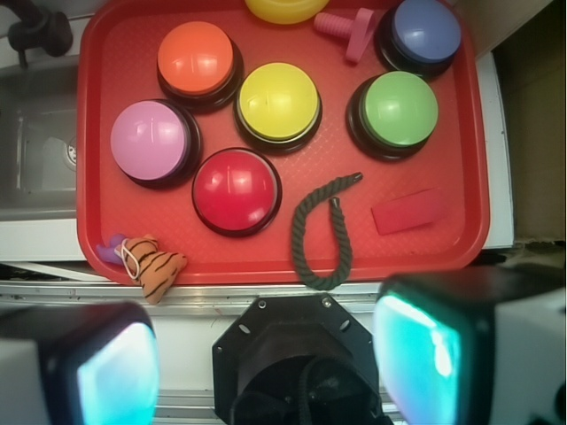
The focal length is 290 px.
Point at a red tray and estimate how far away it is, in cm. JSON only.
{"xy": [97, 239], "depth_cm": 29.1}
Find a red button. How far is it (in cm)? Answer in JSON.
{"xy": [236, 189], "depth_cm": 26.2}
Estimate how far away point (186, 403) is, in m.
0.287
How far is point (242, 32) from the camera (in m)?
0.300
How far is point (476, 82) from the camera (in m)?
0.285
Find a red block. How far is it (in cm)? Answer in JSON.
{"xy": [407, 212], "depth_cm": 28.5}
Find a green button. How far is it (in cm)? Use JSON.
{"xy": [398, 111], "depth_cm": 26.2}
